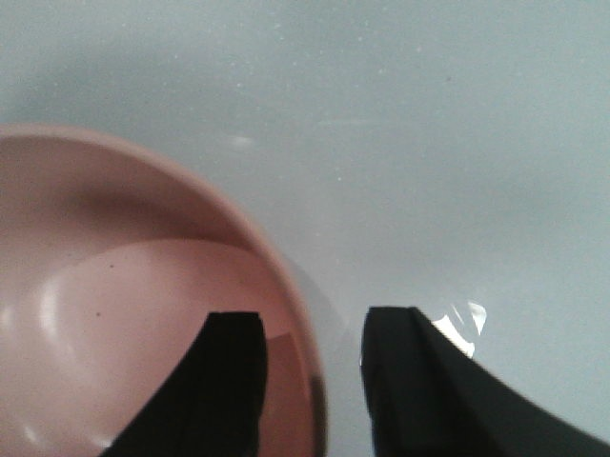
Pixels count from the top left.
The image puts the point at x=429, y=347 at a depth of 0.091 m.
The z-distance from the camera to the point at x=13, y=324 is 0.149 m.
Looking through the camera, the point at x=510, y=302 is about 0.157 m away.
From the lens, the point at x=303, y=349 is about 0.160 m away.
From the viewpoint of this photo, the point at x=422, y=347 is 0.093 m away.
The distance between the camera and the point at x=246, y=392 comes out to 0.081 m.
The camera depth at the point at x=244, y=353 is 0.093 m.
